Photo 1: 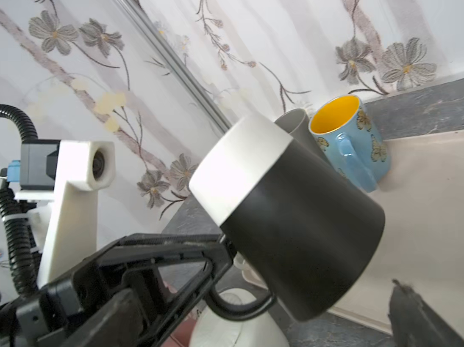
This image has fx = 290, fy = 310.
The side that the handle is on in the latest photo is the right.
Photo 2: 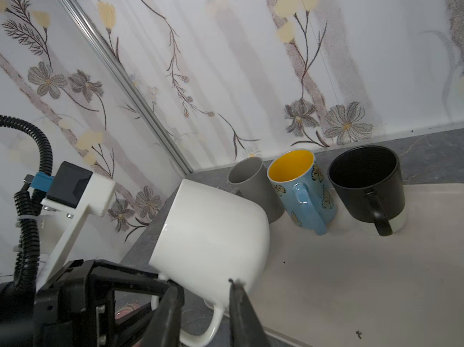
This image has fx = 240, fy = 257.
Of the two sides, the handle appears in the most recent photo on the right.
